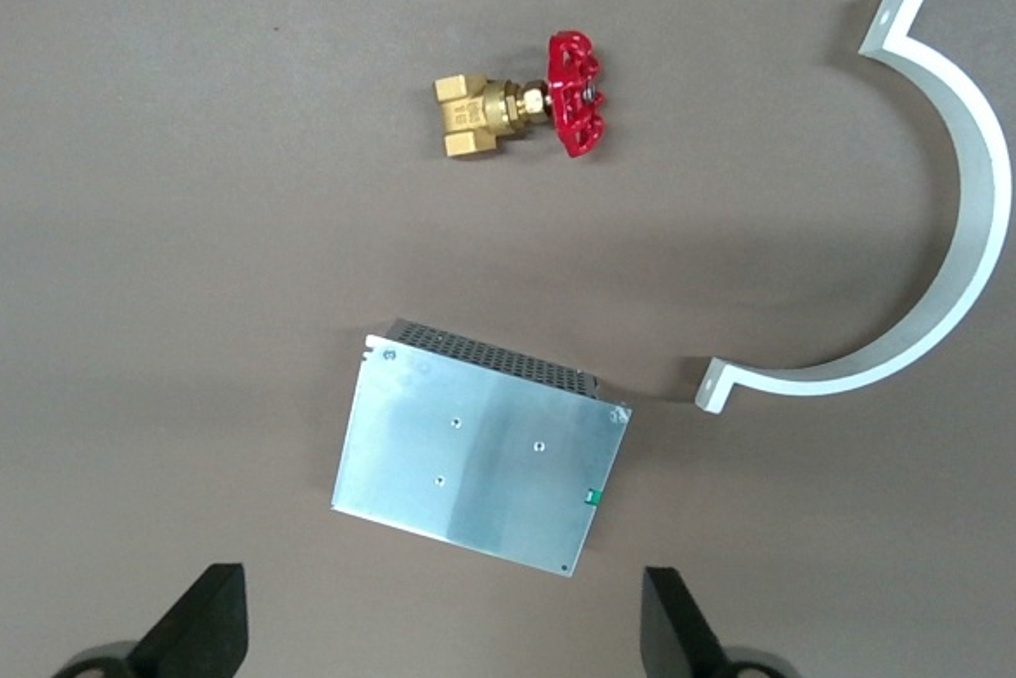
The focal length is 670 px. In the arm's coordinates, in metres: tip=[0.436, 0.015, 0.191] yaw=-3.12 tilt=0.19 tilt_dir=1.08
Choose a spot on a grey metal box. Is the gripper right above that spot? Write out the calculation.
Grey metal box: at (481, 465)
Going straight down, the gripper lands at: (495, 394)
Gap right in the image ≈ -0.008 m
Gap up in the image ≈ -0.037 m
Image right, in the arm's axes = (cos(yaw), sin(yaw)) = (cos(-3.12), sin(-3.12)) = (-1.000, -0.022)
Image up, in the arm's axes = (-sin(yaw), cos(yaw)) = (0.022, -1.000)
Move = gap right × image right + gap up × image up = -0.008 × (-1.000, -0.022) + (-0.037) × (0.022, -1.000) = (0.007, 0.037) m
Target = tip + move = (0.436, 0.015) + (0.007, 0.037) = (0.443, 0.052) m
Length of the move = √(0.007² + 0.037²) = 0.038 m
Lined up (within 0.02 m)? 0.038 ≥ 0.02, so no
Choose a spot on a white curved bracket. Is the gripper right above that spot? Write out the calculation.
White curved bracket: at (949, 257)
Going straight down, the gripper lands at: (495, 394)
Gap right in the image ≈ 0.213 m
Gap up in the image ≈ 0.060 m
Image right, in the arm's axes = (cos(yaw), sin(yaw)) = (cos(-3.12), sin(-3.12)) = (-1.000, -0.022)
Image up, in the arm's axes = (-sin(yaw), cos(yaw)) = (0.022, -1.000)
Move = gap right × image right + gap up × image up = 0.213 × (-1.000, -0.022) + 0.060 × (0.022, -1.000) = (-0.212, -0.065) m
Target = tip + move = (0.436, 0.015) + (-0.212, -0.065) = (0.224, -0.050) m
Length of the move = √((-0.212)² + (-0.065)²) = 0.222 m
Lined up (within 0.02 m)? 0.222 ≥ 0.02, so no
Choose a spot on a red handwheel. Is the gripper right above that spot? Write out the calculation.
Red handwheel: at (573, 94)
Going straight down, the gripper lands at: (495, 394)
Gap right in the image ≈ 0.034 m
Gap up in the image ≈ 0.133 m
Image right, in the arm's axes = (cos(yaw), sin(yaw)) = (cos(-3.12), sin(-3.12)) = (-1.000, -0.022)
Image up, in the arm's axes = (-sin(yaw), cos(yaw)) = (0.022, -1.000)
Move = gap right × image right + gap up × image up = 0.034 × (-1.000, -0.022) + 0.133 × (0.022, -1.000) = (-0.031, -0.134) m
Target = tip + move = (0.436, 0.015) + (-0.031, -0.134) = (0.405, -0.119) m
Length of the move = √((-0.031)² + (-0.134)²) = 0.138 m
Lined up (within 0.02 m)? 0.138 ≥ 0.02, so no
